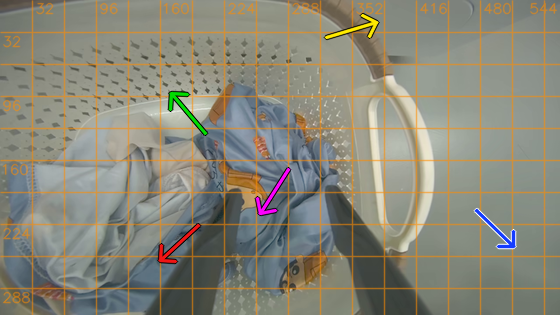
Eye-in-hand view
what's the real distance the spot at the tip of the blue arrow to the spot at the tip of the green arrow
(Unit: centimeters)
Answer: 65.8 cm.
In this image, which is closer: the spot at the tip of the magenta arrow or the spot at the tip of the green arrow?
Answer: The spot at the tip of the magenta arrow.
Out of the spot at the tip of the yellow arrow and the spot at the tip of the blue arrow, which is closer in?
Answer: The spot at the tip of the yellow arrow.
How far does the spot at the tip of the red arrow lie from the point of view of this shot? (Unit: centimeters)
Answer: 17.4 cm.
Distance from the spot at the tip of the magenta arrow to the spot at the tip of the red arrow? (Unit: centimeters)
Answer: 9.7 cm.
